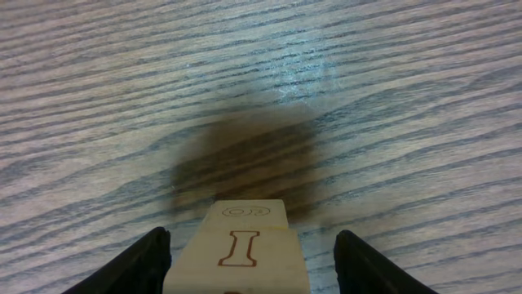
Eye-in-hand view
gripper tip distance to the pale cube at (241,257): 0.031 metres
